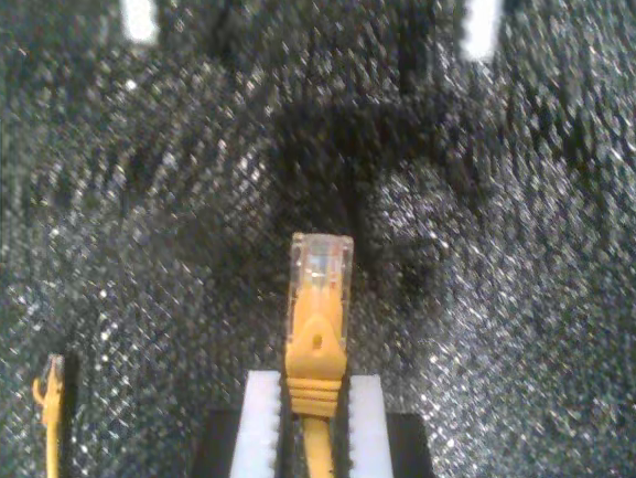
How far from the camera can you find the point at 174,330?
387 mm

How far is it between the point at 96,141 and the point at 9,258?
87 mm

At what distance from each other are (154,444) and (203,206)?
0.451ft

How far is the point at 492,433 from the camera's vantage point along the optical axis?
1.206 feet

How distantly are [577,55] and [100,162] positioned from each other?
0.275 metres

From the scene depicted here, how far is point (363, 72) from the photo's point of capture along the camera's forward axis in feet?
1.252

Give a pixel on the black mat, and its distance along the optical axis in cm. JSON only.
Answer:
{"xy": [510, 312], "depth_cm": 37.1}

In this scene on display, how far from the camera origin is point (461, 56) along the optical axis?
37.6cm

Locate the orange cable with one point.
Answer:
[314,394]

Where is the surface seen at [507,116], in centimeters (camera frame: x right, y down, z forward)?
(10.5, -6.8, 37.3)

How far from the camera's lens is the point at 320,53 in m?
0.384

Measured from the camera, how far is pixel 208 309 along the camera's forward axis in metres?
0.385

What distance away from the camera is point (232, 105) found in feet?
1.270

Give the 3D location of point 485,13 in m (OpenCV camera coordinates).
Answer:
(0.093, -0.125, 0.375)

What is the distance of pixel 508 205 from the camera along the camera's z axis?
37.3 centimetres

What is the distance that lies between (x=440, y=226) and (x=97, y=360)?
21.1cm
